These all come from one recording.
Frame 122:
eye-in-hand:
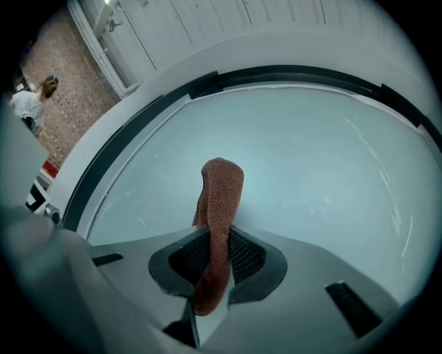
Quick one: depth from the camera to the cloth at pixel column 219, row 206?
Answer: 0.098 m
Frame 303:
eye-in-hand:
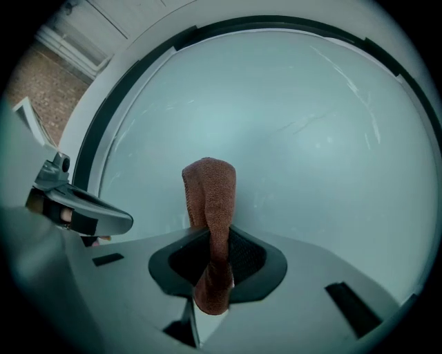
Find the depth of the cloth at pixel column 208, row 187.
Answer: 0.103 m
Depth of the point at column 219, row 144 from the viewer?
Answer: 0.151 m
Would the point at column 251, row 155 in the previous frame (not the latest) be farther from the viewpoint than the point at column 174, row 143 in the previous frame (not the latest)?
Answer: no
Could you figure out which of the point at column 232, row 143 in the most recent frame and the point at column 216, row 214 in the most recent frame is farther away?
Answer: the point at column 232, row 143 in the most recent frame
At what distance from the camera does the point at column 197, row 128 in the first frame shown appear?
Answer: 0.304 m
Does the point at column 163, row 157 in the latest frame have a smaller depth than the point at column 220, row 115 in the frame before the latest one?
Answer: yes
